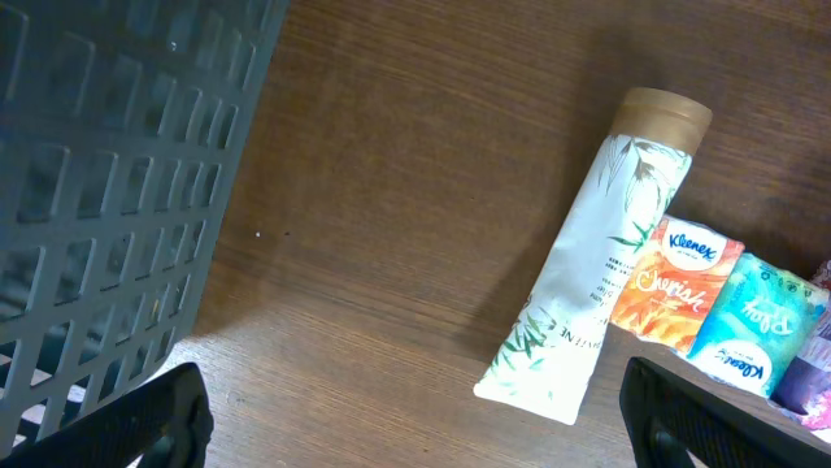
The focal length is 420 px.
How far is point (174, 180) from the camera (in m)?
0.216
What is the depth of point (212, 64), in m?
0.215
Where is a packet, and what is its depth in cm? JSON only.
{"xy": [691, 255], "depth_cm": 25.3}
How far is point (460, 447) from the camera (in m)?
0.304
